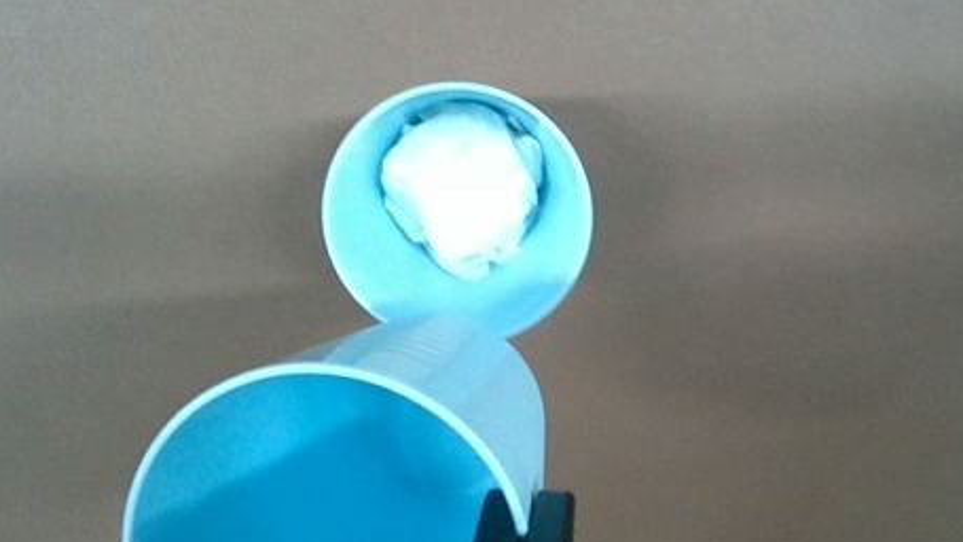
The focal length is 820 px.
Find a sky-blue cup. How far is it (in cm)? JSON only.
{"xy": [392, 276], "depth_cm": 25.8}
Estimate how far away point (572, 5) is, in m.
0.301
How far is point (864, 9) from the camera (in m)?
0.311
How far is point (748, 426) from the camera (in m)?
0.350
